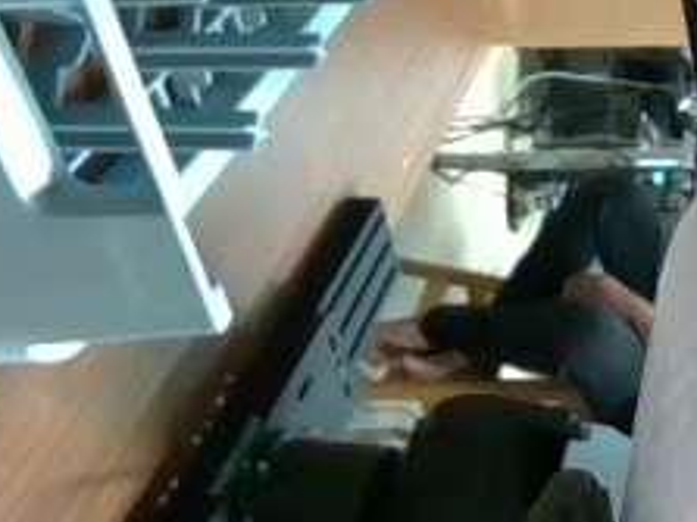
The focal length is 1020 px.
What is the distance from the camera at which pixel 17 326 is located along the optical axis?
34.6cm

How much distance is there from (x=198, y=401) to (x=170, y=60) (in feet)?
0.55

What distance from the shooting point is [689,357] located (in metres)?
0.09

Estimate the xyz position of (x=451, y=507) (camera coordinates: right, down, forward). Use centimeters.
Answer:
(4.3, 9.9, 42.0)

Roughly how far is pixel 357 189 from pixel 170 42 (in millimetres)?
253

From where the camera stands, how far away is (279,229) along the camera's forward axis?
0.56 metres

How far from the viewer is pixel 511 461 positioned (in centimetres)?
42.3

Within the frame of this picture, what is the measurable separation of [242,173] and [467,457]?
7.14 inches

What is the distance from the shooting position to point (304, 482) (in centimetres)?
46.8

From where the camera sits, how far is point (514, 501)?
0.41 meters

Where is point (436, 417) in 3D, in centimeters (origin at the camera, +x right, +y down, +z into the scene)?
(3.9, 6.7, 44.8)

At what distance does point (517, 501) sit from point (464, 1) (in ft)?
1.63

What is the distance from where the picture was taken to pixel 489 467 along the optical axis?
423 millimetres

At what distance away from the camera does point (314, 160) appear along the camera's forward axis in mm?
586

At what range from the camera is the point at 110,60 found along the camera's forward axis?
0.875 ft

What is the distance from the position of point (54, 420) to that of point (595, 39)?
0.61 meters

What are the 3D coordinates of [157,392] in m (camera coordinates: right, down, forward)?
(-0.077, 0.055, 0.474)
